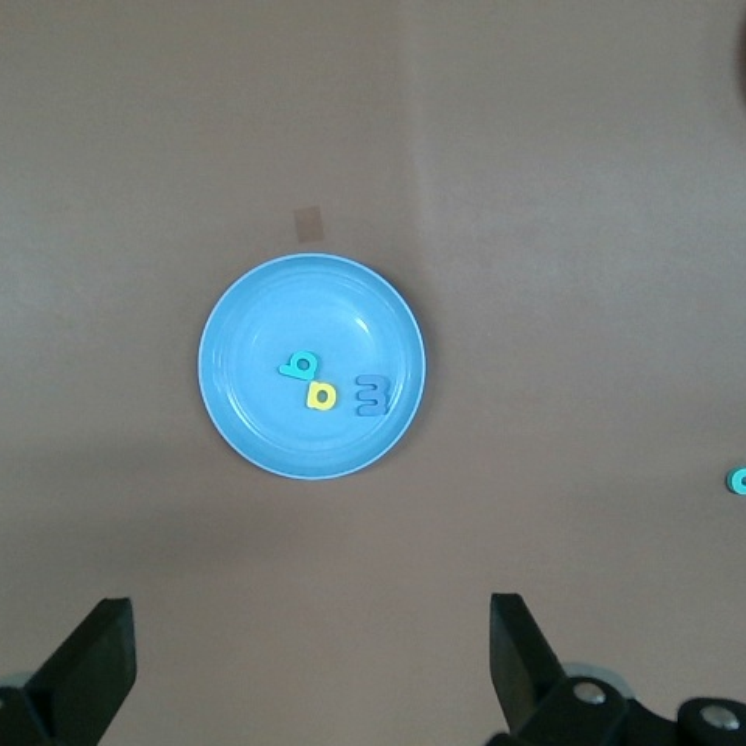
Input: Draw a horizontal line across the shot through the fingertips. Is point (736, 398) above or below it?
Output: Above.
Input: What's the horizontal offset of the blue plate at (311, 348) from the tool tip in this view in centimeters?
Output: 2.8 cm to the left.
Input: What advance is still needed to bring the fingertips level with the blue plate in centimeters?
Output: Approximately 38.6 cm.
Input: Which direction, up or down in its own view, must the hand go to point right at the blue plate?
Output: Up.
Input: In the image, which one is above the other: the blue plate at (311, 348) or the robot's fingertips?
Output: The blue plate at (311, 348).
